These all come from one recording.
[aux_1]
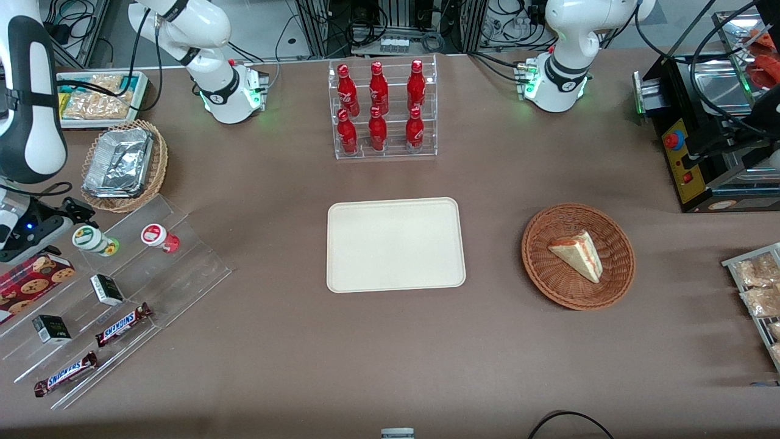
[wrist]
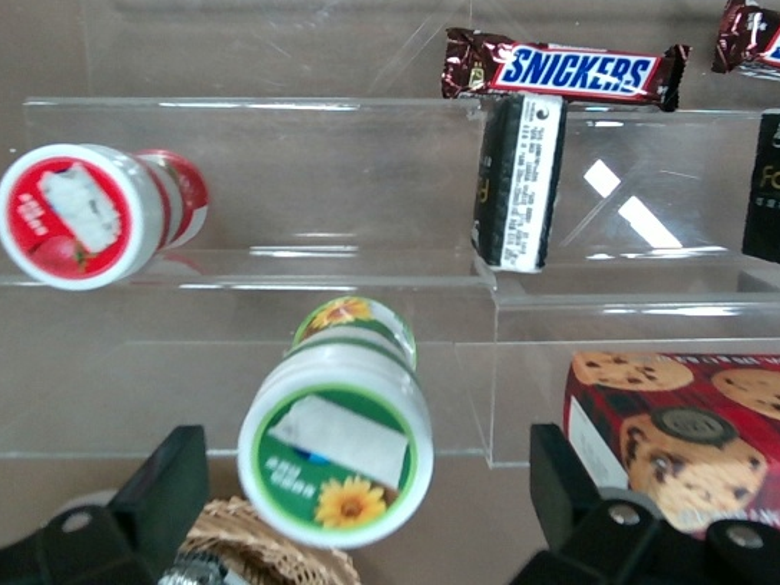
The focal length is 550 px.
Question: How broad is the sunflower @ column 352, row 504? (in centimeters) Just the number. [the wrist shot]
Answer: 1.8

